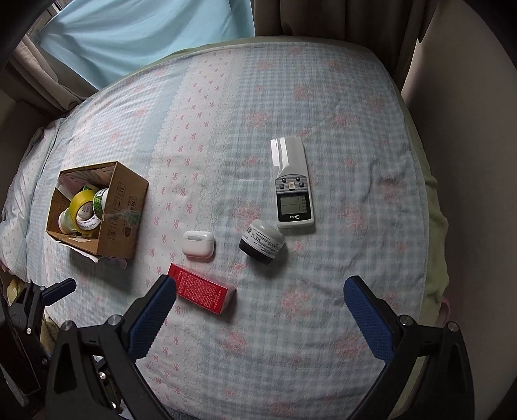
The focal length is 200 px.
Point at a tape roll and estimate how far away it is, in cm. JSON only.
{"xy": [92, 222], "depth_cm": 34.4}
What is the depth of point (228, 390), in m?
0.24
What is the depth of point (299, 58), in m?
0.39
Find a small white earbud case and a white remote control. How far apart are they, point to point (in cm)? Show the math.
Small white earbud case: at (198, 244), depth ≈ 30.7 cm
White remote control: at (293, 197), depth ≈ 29.7 cm
Gap in the image plane ≈ 16.6 cm
Depth gap = 30.7 - 29.7 = 1.0 cm
Straight-line distance = √(gap in the image plane² + depth gap²) = √(16.6² + 1.0²) = 16.6 cm
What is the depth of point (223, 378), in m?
0.25
